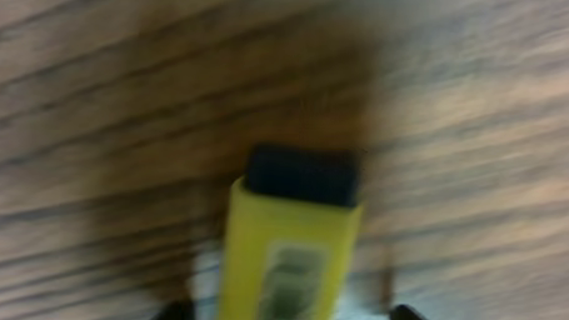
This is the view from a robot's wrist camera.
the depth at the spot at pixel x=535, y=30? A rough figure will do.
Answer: 8 centimetres, roughly.
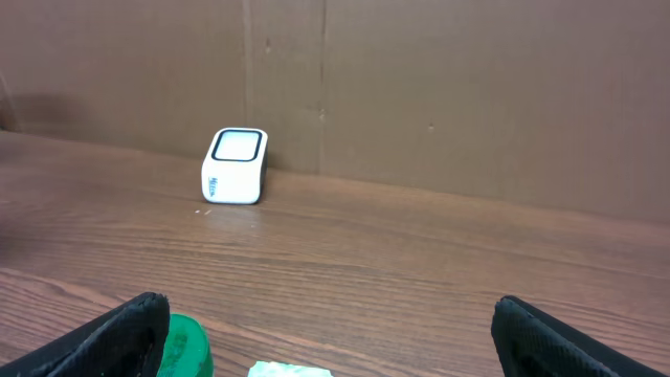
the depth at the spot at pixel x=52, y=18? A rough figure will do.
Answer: 67 centimetres, roughly.
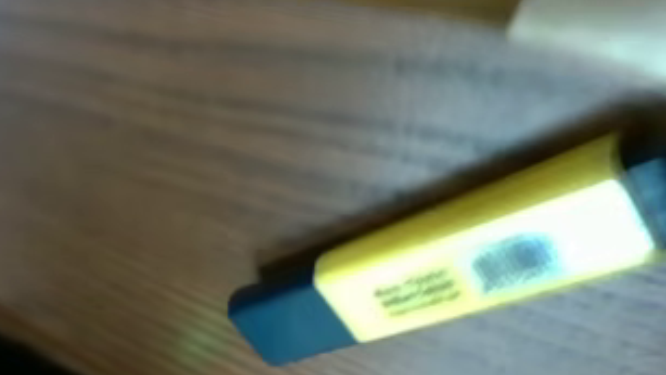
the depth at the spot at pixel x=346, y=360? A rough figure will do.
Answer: 20 centimetres, roughly.
